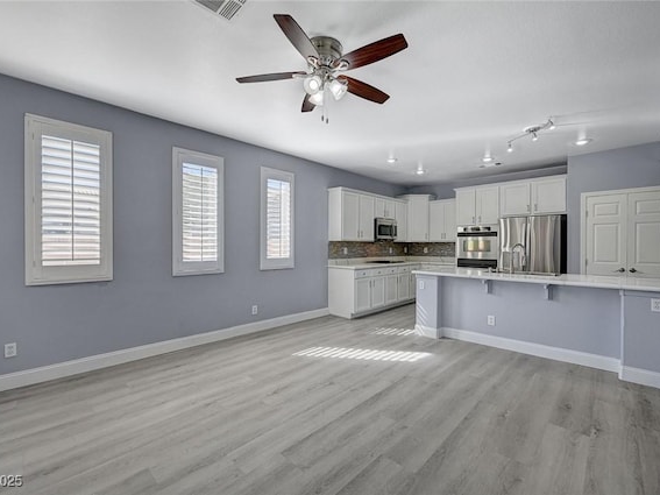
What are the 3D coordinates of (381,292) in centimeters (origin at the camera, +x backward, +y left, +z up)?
(-626, -96, -86)

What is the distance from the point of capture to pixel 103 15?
213 cm

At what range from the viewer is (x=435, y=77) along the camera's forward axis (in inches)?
114

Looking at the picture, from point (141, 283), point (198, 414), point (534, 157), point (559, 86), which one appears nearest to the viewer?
point (198, 414)

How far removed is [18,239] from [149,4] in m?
2.41

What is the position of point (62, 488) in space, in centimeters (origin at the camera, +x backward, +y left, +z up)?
(-179, 145, -130)

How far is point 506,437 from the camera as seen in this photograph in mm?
2260

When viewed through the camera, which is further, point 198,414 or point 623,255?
point 623,255

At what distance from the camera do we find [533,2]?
6.58 ft

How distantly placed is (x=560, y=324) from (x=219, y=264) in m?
4.23

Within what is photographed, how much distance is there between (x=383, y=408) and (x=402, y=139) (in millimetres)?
3452

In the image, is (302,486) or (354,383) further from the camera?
(354,383)

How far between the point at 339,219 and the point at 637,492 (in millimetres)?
4889

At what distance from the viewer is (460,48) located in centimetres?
246

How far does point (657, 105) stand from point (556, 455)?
3640mm

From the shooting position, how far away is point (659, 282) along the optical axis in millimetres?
3373

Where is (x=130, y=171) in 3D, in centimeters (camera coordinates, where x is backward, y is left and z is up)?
(-368, 222, 84)

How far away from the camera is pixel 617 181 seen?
495cm

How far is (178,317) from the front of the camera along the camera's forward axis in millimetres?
4081

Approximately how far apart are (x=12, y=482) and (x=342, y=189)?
17.2 ft

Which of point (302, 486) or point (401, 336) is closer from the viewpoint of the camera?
point (302, 486)

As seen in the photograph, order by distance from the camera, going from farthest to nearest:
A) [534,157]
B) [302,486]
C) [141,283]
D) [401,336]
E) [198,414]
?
[534,157]
[401,336]
[141,283]
[198,414]
[302,486]

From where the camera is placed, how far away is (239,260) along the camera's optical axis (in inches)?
187
